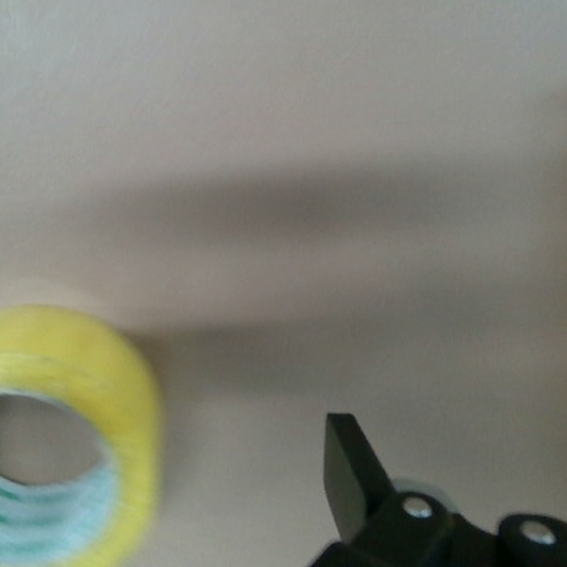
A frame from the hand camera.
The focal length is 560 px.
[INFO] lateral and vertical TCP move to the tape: 4.3 centimetres left, then 0.7 centimetres up
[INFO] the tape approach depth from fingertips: 3.8 centimetres
